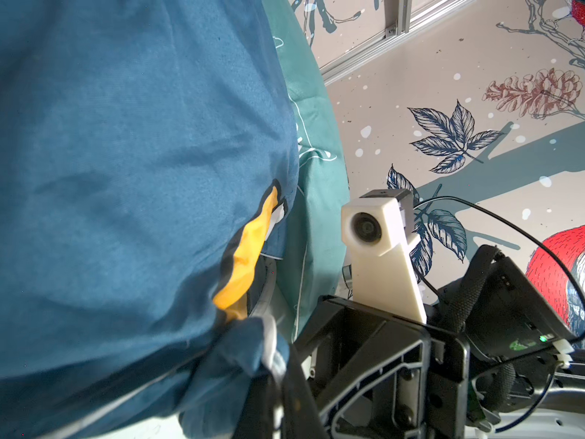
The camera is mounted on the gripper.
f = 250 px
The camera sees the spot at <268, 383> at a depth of 7.3cm.
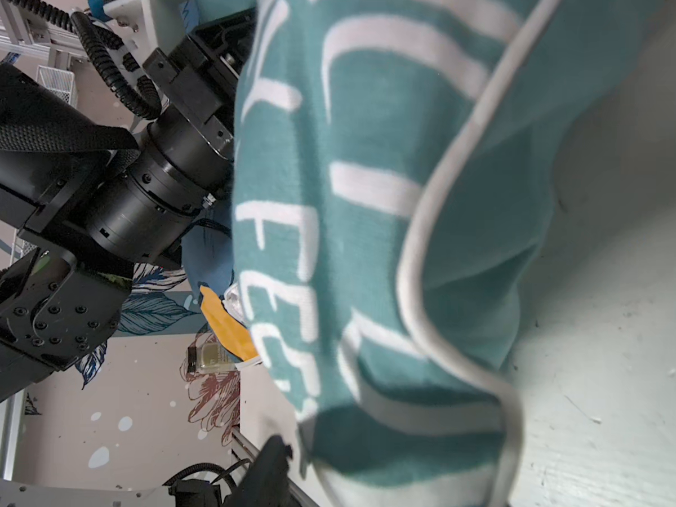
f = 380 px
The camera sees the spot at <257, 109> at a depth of 7.9cm.
